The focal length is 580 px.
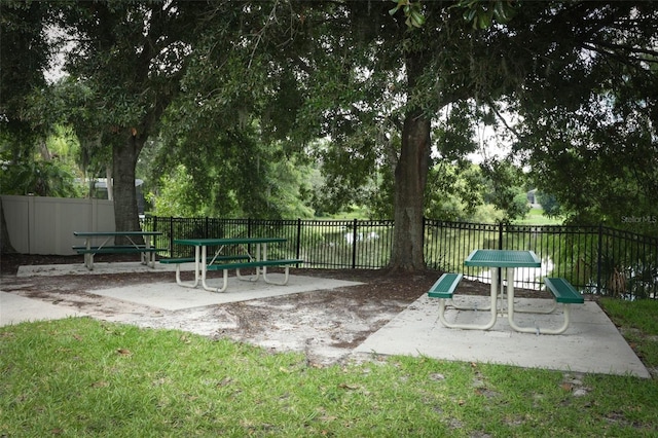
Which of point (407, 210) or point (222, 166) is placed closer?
point (407, 210)

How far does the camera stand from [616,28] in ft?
39.8

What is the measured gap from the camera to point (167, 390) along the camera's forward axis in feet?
14.4

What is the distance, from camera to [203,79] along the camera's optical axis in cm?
1045

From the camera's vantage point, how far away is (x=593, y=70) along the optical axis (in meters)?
12.4

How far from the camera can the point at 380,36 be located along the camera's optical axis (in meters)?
11.6

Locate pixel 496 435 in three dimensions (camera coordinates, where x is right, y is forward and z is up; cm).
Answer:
(106, 368, -137)

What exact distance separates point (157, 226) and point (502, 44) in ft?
49.0

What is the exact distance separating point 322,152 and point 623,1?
9688 millimetres

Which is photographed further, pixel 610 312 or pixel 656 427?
pixel 610 312

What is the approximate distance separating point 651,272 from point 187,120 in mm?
11184

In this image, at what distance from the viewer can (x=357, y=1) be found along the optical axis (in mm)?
10734

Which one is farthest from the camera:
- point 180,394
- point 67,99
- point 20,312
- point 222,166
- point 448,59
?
point 222,166

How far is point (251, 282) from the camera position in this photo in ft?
37.2

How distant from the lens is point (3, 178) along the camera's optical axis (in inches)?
730

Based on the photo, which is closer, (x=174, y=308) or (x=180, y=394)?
(x=180, y=394)

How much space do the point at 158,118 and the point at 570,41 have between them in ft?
34.4

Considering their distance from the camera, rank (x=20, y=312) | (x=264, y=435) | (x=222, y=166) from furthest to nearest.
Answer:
1. (x=222, y=166)
2. (x=20, y=312)
3. (x=264, y=435)

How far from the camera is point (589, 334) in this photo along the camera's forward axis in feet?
21.7

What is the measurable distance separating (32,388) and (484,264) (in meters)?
4.40

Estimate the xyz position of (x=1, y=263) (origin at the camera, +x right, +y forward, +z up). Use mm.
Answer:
(-7844, 13898, -1071)

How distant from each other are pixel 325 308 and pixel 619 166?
29.5 feet

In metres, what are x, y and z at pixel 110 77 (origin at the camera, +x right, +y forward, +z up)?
(-4.64, 12.31, 3.00)
